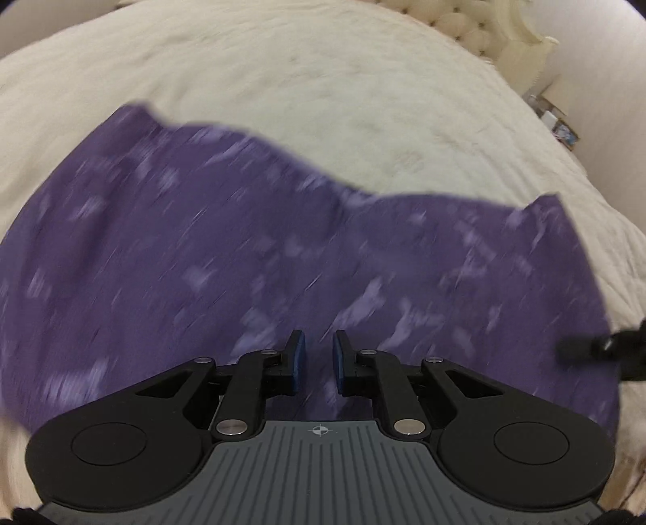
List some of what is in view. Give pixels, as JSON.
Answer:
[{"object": "padded headboard", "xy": [477, 28]}, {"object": "purple garment", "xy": [282, 258]}, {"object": "bed", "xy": [323, 81]}]

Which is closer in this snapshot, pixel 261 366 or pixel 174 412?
pixel 174 412

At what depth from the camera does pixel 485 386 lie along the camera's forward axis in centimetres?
7.8

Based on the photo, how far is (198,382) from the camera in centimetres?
8.1

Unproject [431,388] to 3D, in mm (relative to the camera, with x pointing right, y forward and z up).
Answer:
(34, 83, -36)

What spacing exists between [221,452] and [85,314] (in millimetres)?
133

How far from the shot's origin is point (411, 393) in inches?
2.98

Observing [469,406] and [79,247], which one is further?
[79,247]

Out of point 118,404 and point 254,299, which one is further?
point 254,299

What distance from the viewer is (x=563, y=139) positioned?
3.735 feet

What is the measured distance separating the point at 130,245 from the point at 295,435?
0.152m

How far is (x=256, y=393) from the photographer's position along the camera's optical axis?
0.249ft

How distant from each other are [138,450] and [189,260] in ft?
0.410

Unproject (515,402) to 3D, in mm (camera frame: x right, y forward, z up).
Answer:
(52, 64, -36)

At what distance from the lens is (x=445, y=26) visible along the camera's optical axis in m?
0.976

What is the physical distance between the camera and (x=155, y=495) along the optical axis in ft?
0.123

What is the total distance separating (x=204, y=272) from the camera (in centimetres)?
15.8

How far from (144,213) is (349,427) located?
17.3 centimetres
